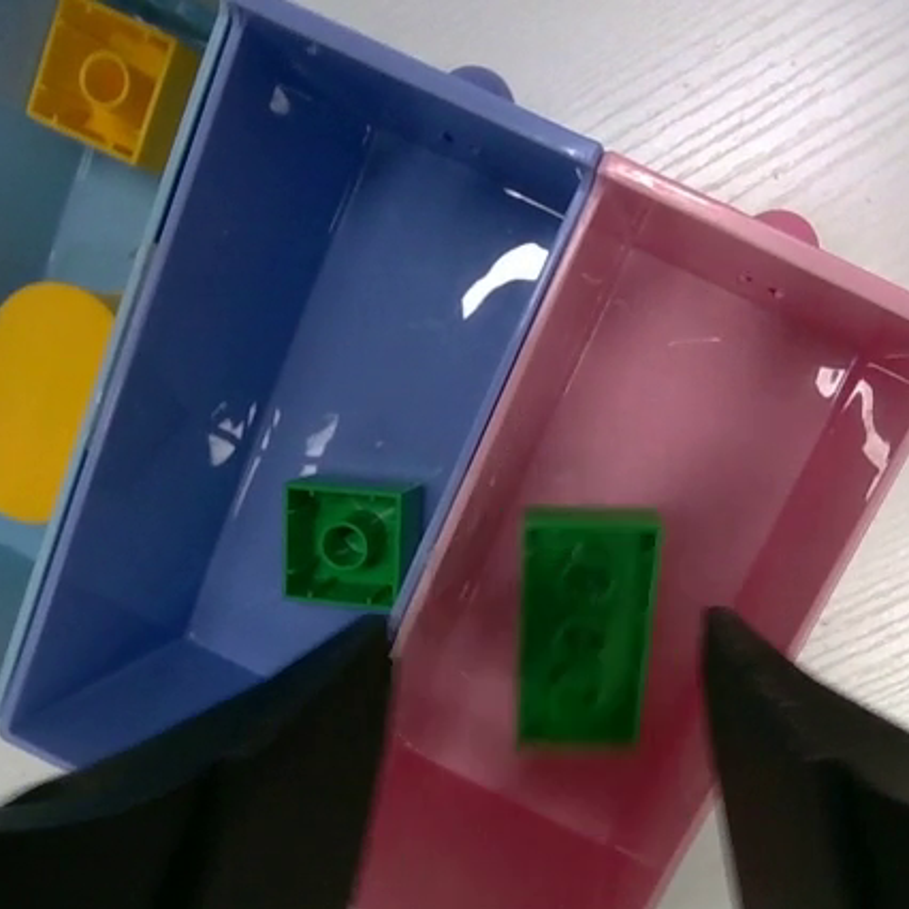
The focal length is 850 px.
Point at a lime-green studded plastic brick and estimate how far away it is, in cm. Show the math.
Pixel: (587, 598)
Edge pixels: (584, 746), (593, 511)
Apparent span = √((593 − 584)² + (746 − 511)²) = 235 px
Physical span ≈ 5.9 cm
Distance = focal length × physical span ÷ apparent span = 850 × 5.9 ÷ 235 = 21.3 cm
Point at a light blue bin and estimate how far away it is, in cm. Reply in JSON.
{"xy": [1, 203], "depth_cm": 21.2}
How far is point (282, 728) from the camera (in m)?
0.093
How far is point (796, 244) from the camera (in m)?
0.146
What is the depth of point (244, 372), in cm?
21.4
